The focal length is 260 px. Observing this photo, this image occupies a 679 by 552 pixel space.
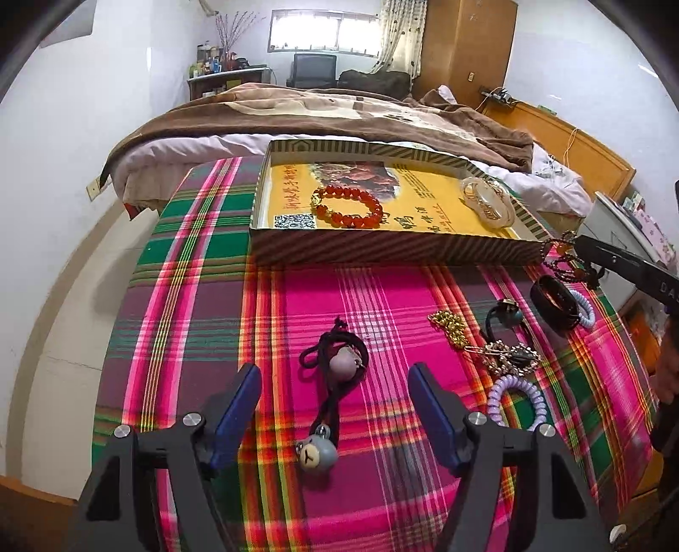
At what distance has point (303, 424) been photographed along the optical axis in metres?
0.125

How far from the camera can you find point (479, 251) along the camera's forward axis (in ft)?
0.703

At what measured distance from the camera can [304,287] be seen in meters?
0.186

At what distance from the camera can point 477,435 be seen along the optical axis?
0.202ft

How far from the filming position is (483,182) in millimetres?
265

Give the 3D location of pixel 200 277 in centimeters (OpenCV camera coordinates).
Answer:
(-10.5, -1.5, 18.2)

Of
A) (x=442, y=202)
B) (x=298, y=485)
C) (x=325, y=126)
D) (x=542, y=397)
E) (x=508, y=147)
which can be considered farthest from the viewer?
(x=508, y=147)

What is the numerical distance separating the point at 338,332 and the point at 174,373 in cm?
10.5

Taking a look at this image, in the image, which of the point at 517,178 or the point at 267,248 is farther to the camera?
the point at 517,178

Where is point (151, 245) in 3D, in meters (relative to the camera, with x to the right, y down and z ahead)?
(-0.178, -0.050, 0.202)

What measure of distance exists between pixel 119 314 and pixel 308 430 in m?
0.165

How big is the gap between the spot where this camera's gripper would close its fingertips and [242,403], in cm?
5.7

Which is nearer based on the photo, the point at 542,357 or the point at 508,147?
the point at 542,357

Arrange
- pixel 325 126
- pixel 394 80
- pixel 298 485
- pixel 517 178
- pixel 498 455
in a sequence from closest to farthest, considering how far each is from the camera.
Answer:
1. pixel 498 455
2. pixel 298 485
3. pixel 325 126
4. pixel 517 178
5. pixel 394 80

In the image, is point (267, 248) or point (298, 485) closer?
point (298, 485)

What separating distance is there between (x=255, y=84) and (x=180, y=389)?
2012mm

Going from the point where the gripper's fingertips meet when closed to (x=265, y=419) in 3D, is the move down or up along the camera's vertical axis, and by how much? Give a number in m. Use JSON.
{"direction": "down", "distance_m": 0.030}

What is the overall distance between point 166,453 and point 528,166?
1229mm

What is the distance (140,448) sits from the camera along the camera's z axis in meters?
0.053

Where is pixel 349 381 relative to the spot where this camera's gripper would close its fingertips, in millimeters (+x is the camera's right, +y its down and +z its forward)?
(7, 12, 9)

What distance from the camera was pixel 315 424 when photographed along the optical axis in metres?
0.123

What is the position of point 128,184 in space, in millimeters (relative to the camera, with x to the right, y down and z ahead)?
(-578, -314, 500)

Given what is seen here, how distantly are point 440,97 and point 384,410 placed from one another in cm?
224.3

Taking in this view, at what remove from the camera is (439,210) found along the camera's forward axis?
279 millimetres

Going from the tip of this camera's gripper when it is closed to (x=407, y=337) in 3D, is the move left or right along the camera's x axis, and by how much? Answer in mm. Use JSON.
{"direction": "right", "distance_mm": 47}

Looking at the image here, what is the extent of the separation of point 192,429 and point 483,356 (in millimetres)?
172

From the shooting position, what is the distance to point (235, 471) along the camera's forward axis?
10.2cm
